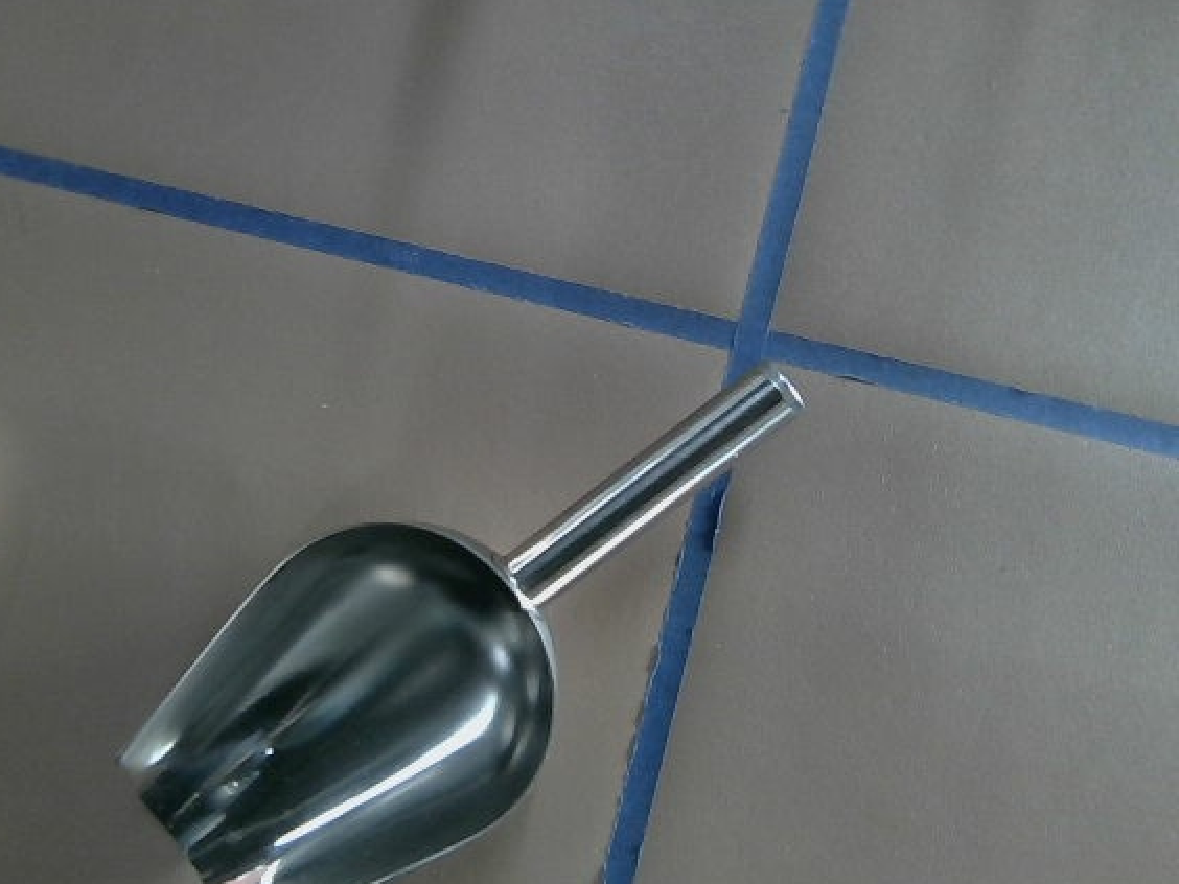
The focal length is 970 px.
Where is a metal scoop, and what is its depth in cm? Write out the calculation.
Location: (362, 703)
Edges: (178, 842), (799, 402)
Size in the image = sqrt((799 - 178)**2 + (842 - 402)**2) = 761 px
True size ~ 23.0 cm
Depth = focal length * true size / size in the image = 970 * 23.0 / 761 = 29.3 cm
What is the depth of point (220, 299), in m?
0.334
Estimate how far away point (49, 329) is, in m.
0.336
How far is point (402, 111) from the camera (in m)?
0.336
